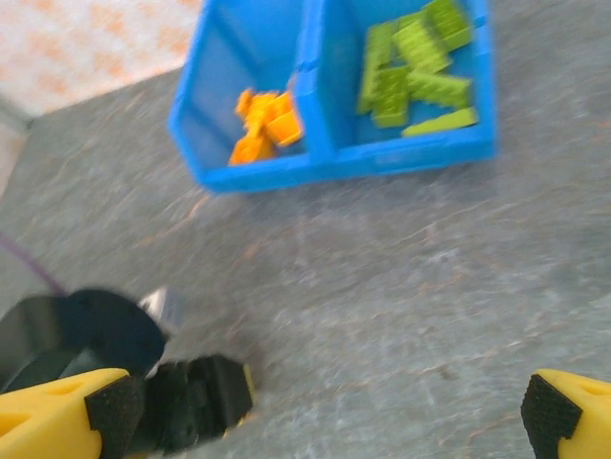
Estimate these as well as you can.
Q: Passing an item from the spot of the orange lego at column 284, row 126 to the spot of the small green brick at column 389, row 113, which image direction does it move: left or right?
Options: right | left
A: right
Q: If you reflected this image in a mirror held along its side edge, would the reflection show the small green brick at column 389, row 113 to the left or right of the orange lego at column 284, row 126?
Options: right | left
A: left
